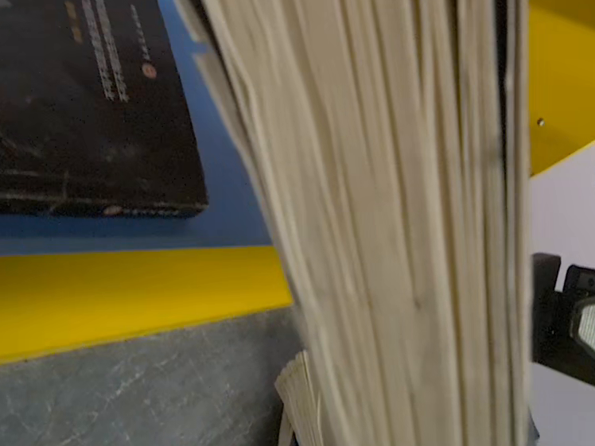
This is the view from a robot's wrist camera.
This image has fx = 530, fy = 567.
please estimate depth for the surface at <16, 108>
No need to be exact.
About 21 centimetres.
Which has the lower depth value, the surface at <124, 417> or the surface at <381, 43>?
The surface at <381, 43>.
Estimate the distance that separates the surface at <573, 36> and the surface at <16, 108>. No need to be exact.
About 38 centimetres.
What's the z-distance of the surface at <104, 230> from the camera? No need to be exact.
About 24 centimetres.
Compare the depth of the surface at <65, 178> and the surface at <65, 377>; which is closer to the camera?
The surface at <65, 178>.
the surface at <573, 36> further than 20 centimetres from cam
Yes.
